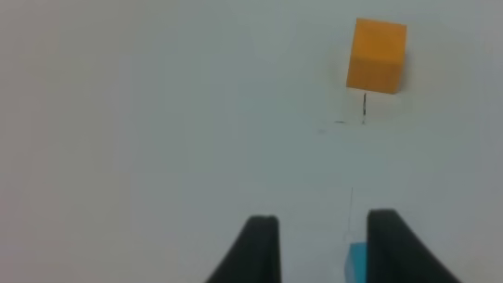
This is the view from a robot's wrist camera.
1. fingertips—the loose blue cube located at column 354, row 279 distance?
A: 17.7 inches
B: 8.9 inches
B
